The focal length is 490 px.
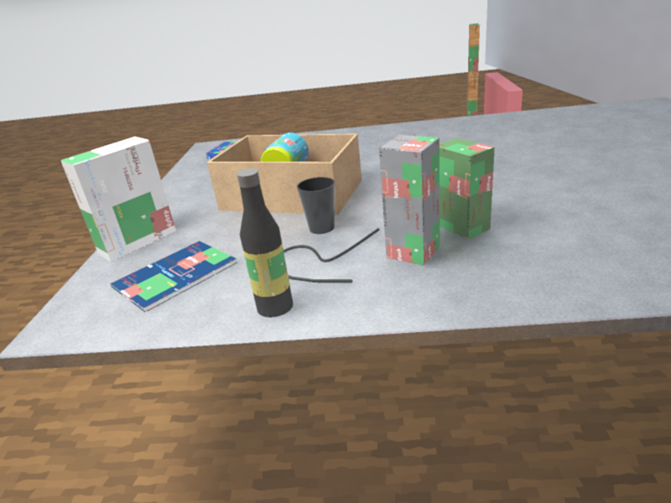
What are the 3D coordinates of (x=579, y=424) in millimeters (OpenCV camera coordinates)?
(629, 446, 1261)

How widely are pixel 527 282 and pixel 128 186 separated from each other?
77.1 cm

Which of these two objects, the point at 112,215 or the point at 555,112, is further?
the point at 555,112

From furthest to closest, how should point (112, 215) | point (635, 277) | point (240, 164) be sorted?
point (240, 164)
point (112, 215)
point (635, 277)

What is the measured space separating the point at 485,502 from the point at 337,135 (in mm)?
917

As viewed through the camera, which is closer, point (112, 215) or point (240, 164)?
point (112, 215)

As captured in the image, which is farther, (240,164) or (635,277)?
(240,164)

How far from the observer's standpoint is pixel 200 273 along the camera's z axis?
897mm

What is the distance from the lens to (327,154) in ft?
4.009

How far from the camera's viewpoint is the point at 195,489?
3.999 feet

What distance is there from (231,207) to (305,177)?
0.708 ft

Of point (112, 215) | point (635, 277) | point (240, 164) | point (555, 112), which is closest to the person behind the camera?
point (635, 277)

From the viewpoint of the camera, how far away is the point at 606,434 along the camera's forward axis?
1227 millimetres

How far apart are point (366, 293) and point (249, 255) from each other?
0.204m

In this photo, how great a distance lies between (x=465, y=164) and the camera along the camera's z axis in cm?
85.6

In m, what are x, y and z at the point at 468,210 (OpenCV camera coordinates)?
(0.241, -0.075, 0.889)

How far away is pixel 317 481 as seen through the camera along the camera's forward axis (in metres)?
1.200

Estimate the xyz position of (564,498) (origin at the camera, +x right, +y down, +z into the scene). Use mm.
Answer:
(512, 553, 1097)

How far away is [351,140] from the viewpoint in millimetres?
1135

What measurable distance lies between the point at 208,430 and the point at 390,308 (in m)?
0.865

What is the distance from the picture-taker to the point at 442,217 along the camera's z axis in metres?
0.957

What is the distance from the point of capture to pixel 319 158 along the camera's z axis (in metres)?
1.233

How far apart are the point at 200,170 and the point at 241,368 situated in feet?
2.100
